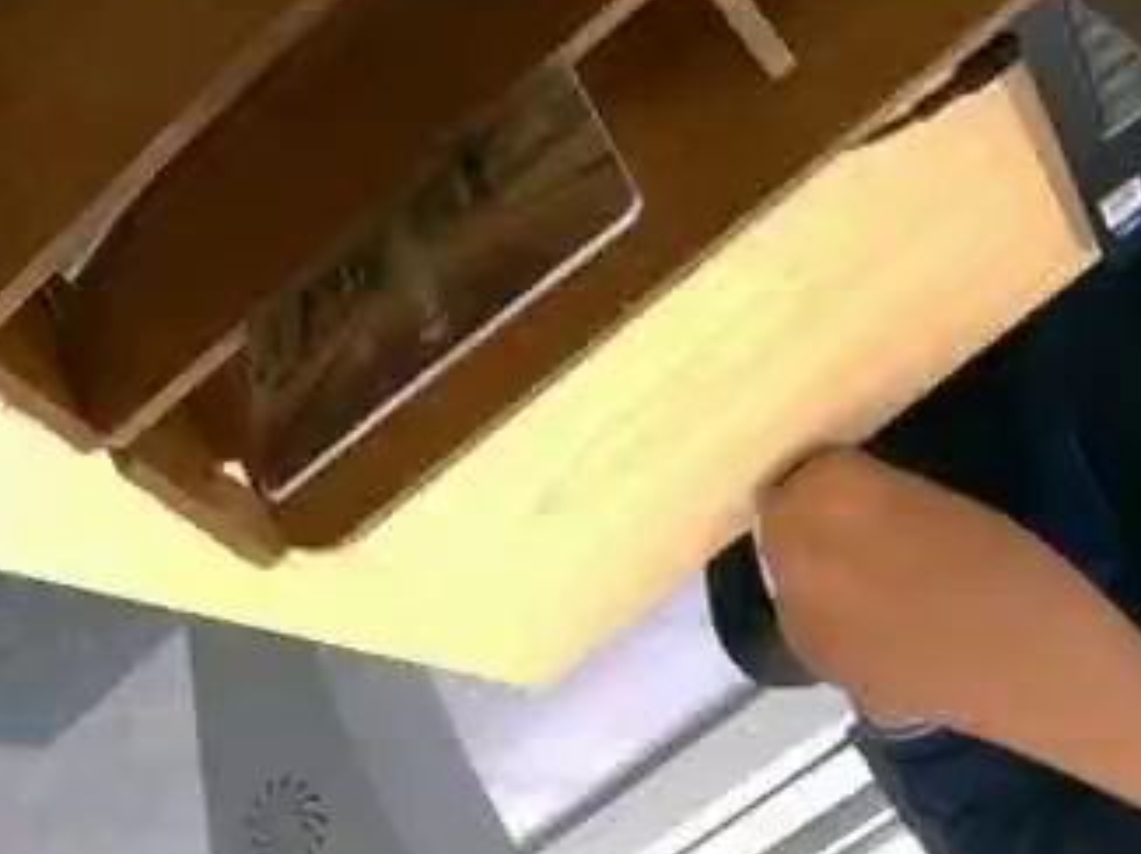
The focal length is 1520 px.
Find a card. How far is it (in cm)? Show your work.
Location: (432, 278)
Edges: (241, 414), (606, 130)
Size in the image = √((606 - 241)² + (414 - 130)²) = 462 px
Physical size ≈ 5.8 cm
Distance = focal length · physical size / size in the image = 1520 · 5.8 / 462 = 19.1 cm
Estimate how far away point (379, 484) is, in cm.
22.6
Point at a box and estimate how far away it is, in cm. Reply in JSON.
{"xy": [47, 176], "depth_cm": 19.6}
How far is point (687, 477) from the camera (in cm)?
60.0
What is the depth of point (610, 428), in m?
0.536
